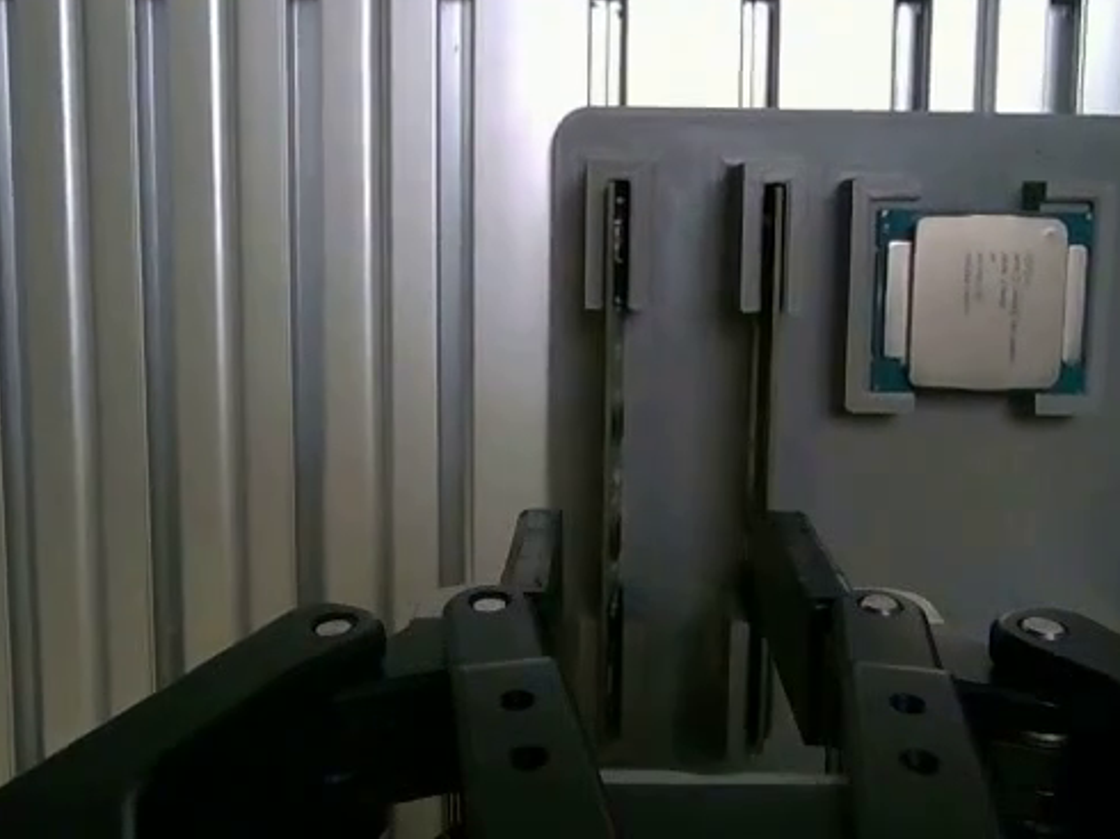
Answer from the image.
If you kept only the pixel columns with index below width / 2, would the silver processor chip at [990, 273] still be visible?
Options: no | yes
no
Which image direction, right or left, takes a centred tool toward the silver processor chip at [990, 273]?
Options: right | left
right
